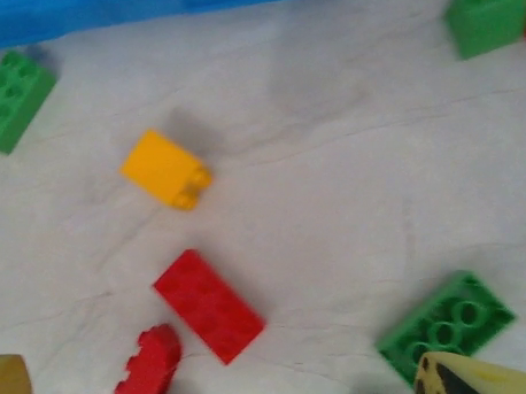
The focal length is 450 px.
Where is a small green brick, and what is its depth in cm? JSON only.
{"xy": [464, 315], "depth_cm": 23.2}
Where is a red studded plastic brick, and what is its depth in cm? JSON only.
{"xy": [191, 286], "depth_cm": 26.0}
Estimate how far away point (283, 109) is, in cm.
27.9
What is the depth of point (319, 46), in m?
0.28
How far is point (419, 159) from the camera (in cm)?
26.1
